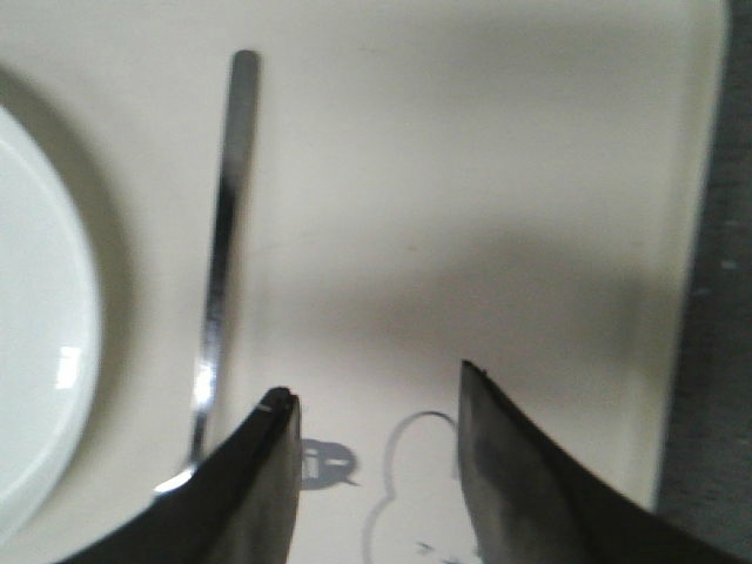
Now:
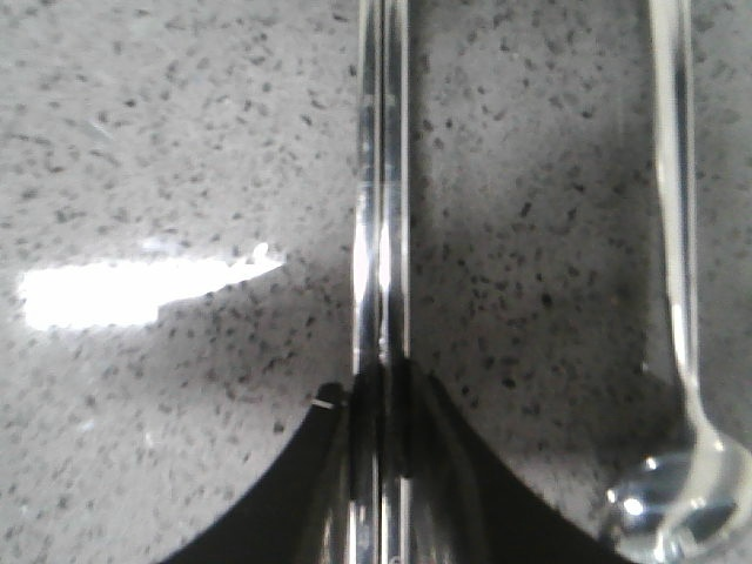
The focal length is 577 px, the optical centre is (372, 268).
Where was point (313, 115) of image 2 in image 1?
out of view
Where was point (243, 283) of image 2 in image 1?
out of view
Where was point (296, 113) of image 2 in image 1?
out of view
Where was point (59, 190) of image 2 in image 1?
out of view
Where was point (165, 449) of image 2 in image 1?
out of view
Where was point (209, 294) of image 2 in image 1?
out of view
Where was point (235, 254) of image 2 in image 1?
out of view
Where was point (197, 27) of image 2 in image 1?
out of view
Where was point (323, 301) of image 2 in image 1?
out of view
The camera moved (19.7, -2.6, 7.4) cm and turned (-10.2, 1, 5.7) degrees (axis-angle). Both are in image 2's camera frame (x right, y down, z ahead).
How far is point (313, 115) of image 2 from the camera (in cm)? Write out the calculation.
Match in image 1: out of view, so can't triangulate
Depth ≈ 11.6 cm
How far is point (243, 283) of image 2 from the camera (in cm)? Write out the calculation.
Match in image 1: out of view, so can't triangulate
Depth ≈ 12.5 cm
